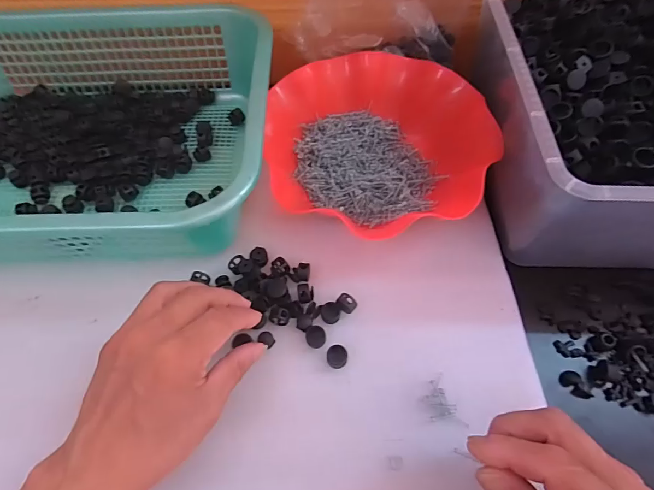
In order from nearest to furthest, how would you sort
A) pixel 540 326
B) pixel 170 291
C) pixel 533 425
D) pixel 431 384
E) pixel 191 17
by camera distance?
pixel 533 425
pixel 170 291
pixel 431 384
pixel 540 326
pixel 191 17

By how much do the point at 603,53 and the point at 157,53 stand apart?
17.74 inches

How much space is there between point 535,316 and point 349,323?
0.168 meters

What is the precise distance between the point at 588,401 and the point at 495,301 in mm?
102

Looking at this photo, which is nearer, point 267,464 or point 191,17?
point 267,464

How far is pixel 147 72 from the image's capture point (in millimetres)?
475

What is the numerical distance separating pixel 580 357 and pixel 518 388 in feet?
0.242

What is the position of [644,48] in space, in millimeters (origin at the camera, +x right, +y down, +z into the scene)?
(260, -161, 331)

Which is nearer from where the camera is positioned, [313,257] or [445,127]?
[313,257]

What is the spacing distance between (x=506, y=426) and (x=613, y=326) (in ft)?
0.642

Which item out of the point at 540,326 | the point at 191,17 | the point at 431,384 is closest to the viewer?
the point at 431,384

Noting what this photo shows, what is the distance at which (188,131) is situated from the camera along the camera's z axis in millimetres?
454

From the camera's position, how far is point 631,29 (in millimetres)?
341

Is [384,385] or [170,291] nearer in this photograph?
[170,291]

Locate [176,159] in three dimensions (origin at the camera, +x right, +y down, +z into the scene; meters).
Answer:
(-0.159, -0.091, 0.417)

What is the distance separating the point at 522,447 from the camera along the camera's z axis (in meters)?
0.208

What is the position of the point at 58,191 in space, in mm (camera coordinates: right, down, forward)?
(-279, -56, 407)

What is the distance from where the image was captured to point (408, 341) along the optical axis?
12.97 inches

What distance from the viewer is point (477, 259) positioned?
1.207 feet

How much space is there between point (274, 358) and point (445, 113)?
0.297 meters

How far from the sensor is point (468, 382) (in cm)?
31.2

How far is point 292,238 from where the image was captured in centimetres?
38.2

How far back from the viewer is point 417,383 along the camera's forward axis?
0.314 m
